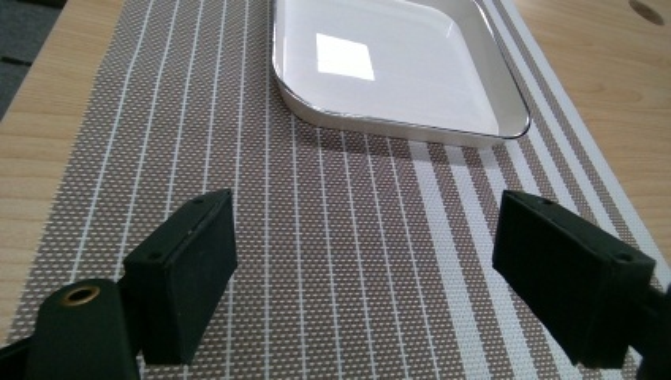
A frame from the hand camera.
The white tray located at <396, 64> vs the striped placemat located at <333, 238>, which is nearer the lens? Should be the striped placemat.
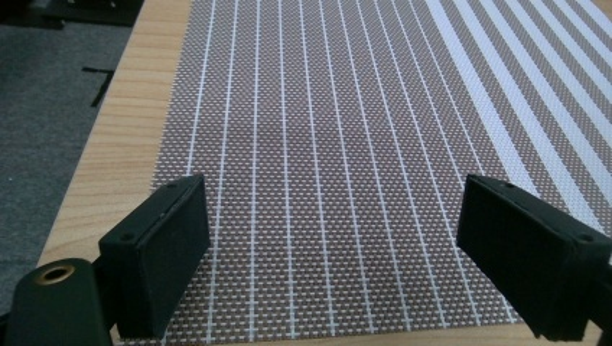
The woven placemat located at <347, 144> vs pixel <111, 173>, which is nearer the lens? Should be pixel <111, 173>.
